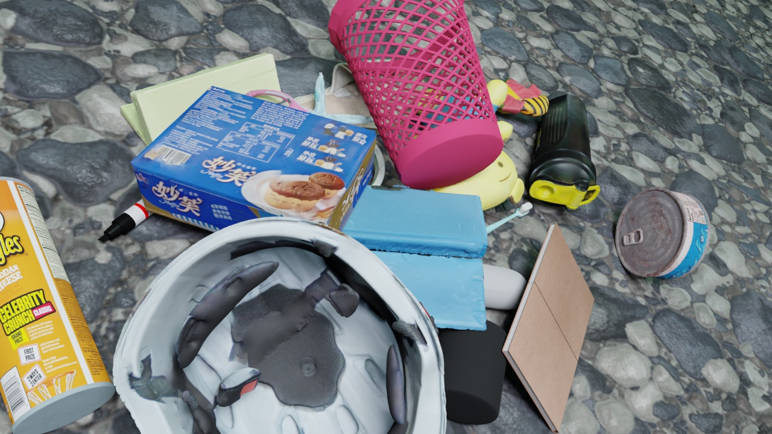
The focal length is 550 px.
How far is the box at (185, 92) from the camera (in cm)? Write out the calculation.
Edges: (126, 121), (274, 60)
Physical span ≈ 19.9 cm
Span in the image = √((274 − 126)² + (121 − 60)²) = 160 px
Depth = focal length × physical span / span in the image = 550 × 19.9 / 160 = 68.4 cm
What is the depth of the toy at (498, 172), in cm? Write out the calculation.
Edges: (503, 81), (446, 193)
Physical span ≈ 17.7 cm
Span in the image = √((503 − 446)² + (193 − 81)²) = 126 px
Depth = focal length × physical span / span in the image = 550 × 17.7 / 126 = 77.3 cm
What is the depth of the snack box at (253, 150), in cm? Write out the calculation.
Edges: (149, 142), (357, 200)
Physical span ≈ 23.0 cm
Span in the image = √((357 − 149)² + (200 − 142)²) = 216 px
Depth = focal length × physical span / span in the image = 550 × 23.0 / 216 = 58.6 cm
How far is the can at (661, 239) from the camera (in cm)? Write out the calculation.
Edges: (614, 233), (708, 233)
Physical span ≈ 13.5 cm
Span in the image = 708 − 614 = 94 px
Depth = focal length × physical span / span in the image = 550 × 13.5 / 94 = 79.0 cm
